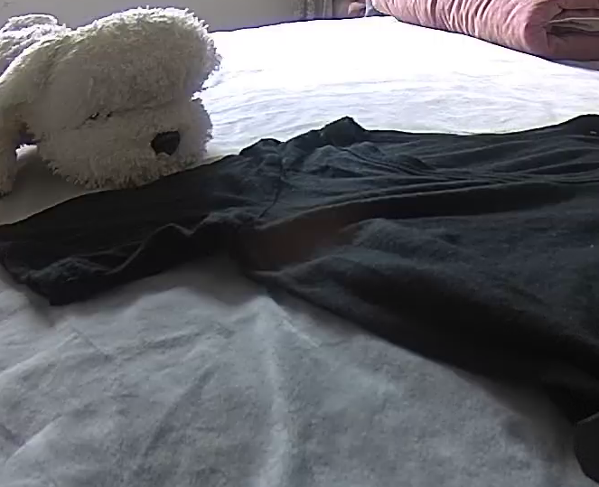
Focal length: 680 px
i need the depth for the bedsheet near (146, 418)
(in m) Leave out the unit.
0.192
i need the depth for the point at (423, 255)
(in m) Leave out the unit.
0.272
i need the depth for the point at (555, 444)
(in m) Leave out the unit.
0.168
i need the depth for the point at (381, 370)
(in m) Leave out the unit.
0.205
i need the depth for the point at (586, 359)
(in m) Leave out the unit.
0.176
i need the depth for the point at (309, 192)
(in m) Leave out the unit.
0.356
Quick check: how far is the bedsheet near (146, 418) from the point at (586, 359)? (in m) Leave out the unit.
0.129
